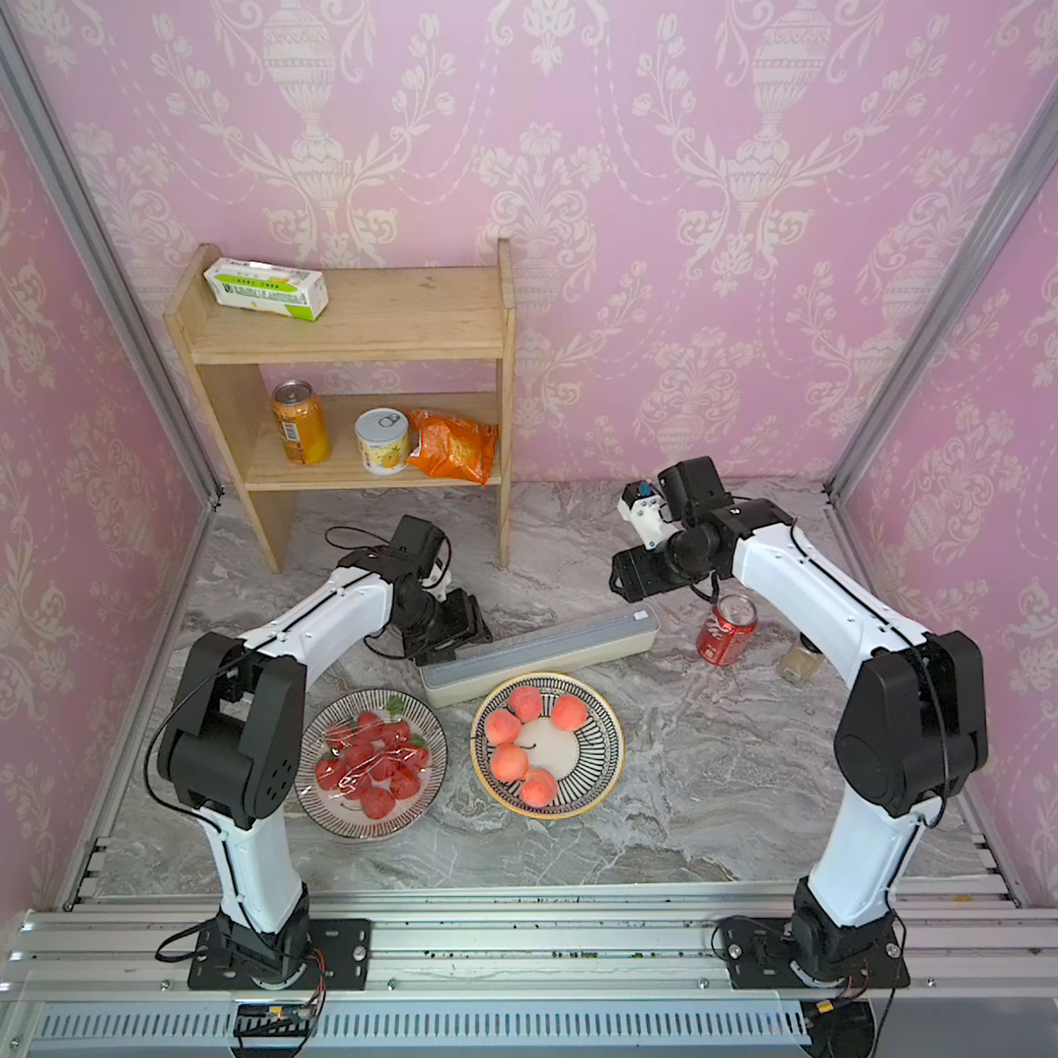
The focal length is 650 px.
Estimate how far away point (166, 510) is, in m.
1.123
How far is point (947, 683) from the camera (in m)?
0.519
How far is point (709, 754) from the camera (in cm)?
90.9
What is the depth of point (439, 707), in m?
0.941
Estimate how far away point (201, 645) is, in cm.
51.5
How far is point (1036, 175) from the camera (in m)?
0.806
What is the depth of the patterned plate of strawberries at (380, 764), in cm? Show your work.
Actual span ≈ 19.6 cm
Edges: (369, 839), (390, 689)
Apparent span = √((390 − 369)² + (839 − 689)²) = 151 px
Depth = focal length × actual span / apparent span = 650 × 19.6 / 151 = 84.4 cm
